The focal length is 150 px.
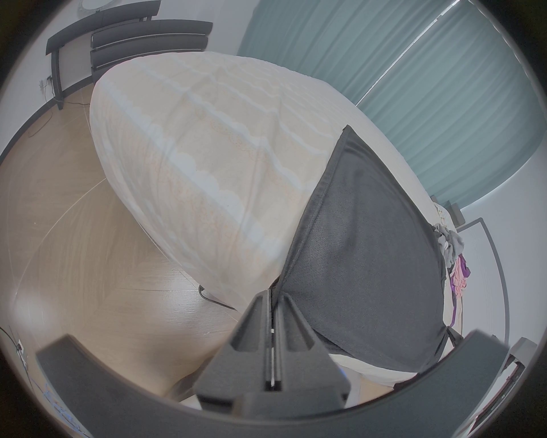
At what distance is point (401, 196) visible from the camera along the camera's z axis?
1.035 feet

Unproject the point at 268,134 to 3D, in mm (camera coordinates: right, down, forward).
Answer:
(-5, -103, 166)

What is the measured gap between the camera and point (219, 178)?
116mm

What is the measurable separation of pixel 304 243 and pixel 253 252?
1.80 inches

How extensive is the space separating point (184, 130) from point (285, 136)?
0.409ft

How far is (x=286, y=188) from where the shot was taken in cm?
14.2

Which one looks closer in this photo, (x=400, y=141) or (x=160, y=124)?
(x=160, y=124)

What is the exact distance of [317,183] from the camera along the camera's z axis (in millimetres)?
167

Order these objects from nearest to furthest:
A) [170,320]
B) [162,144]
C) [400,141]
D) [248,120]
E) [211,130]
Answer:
[162,144], [211,130], [248,120], [170,320], [400,141]

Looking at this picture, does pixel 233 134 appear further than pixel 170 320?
No

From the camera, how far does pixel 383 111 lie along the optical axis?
1001mm

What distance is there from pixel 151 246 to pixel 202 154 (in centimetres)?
45.6

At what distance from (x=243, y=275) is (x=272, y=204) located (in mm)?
64

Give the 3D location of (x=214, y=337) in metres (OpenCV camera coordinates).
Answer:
(-0.187, 0.379, 0.377)

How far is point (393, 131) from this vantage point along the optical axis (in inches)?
41.80

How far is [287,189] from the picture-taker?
0.143 meters

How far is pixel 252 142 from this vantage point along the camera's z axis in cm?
14.8

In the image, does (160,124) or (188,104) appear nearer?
(160,124)

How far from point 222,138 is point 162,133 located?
0.060 m

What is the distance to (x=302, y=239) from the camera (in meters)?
0.125

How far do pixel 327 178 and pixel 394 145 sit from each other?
1.673 metres

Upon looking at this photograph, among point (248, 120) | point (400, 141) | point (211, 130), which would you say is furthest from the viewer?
point (400, 141)

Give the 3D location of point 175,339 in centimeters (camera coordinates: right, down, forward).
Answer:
(-29.6, 36.5, 31.6)
